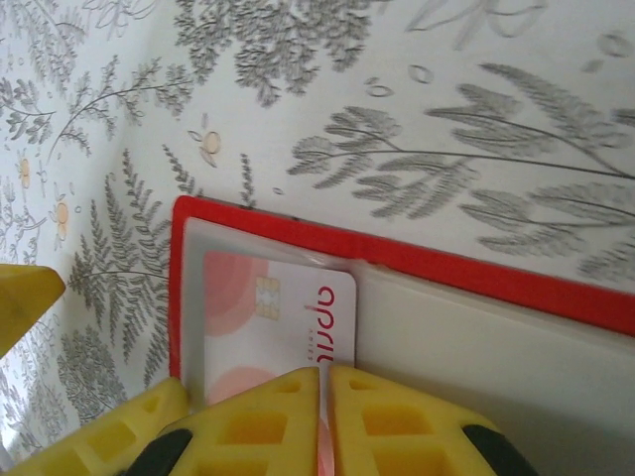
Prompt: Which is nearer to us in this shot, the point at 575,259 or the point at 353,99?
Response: That would be the point at 575,259.

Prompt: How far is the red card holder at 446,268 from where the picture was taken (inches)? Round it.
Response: 3 inches, roughly.

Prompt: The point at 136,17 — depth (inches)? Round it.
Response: Depth: 6 inches.

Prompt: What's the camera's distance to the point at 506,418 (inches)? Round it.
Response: The camera is 3 inches from the point at 506,418.

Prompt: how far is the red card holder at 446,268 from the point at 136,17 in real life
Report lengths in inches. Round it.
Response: That's roughly 6 inches.

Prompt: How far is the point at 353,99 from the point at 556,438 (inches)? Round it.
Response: Around 3 inches, point to point.

